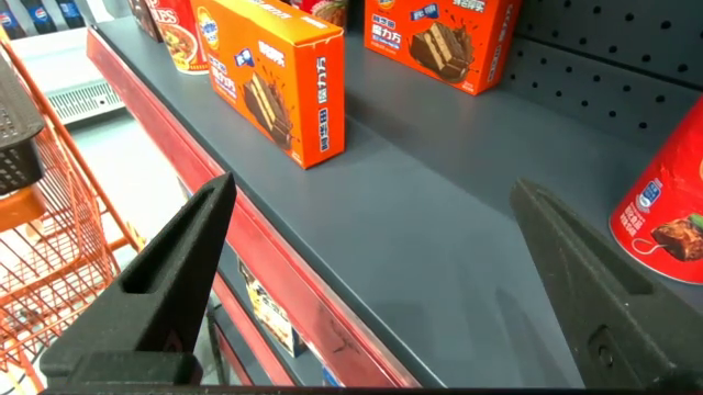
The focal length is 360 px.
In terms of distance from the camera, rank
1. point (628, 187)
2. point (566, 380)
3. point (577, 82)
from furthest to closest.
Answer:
point (577, 82) → point (628, 187) → point (566, 380)

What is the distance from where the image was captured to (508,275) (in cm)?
21.8

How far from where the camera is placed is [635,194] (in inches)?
8.40

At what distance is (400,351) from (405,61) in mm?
338

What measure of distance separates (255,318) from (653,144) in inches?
23.18

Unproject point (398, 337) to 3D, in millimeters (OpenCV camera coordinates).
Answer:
(26, 78, 198)

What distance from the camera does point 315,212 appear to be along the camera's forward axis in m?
0.260

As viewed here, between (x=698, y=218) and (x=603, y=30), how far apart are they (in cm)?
21.0

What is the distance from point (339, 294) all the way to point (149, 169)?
1.200 m

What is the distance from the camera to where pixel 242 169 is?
0.966ft

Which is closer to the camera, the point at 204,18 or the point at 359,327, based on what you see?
the point at 359,327

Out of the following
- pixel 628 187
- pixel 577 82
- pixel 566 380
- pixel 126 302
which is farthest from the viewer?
pixel 577 82

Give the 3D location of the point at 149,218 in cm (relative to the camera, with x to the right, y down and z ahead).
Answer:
(-68.9, 7.6, 122.9)

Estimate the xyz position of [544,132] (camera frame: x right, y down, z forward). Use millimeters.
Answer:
(172, -57, 316)

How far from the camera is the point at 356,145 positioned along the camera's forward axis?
311 mm

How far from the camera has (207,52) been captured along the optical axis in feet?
1.153

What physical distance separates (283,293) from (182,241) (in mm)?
188

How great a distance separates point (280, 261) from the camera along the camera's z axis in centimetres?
25.7

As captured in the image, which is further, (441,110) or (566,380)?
(441,110)

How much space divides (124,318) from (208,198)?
44 mm

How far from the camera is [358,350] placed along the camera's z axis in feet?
0.689

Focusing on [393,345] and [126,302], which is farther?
[393,345]

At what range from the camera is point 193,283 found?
8.9cm
